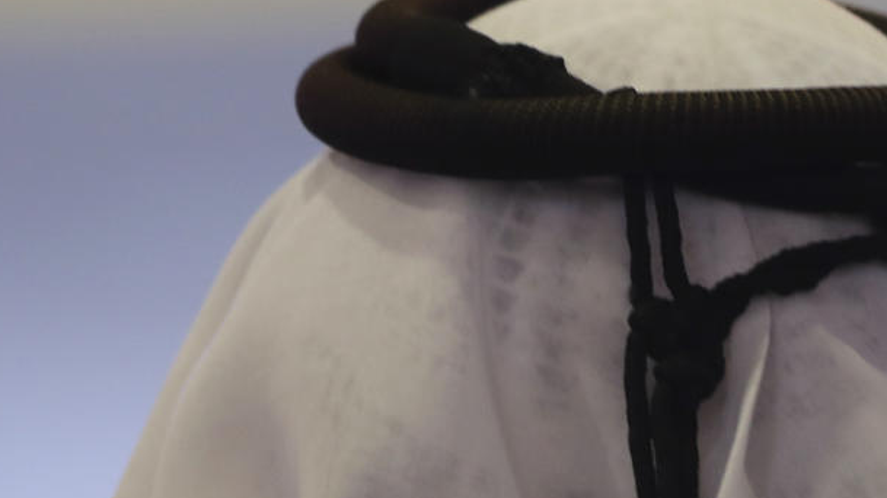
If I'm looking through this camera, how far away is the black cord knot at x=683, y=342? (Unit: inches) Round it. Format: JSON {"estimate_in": 27}
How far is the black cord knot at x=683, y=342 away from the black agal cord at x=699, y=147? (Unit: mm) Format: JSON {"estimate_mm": 49}
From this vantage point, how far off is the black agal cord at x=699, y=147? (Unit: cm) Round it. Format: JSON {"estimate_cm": 69}
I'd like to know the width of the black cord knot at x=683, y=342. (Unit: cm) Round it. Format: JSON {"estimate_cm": 2}
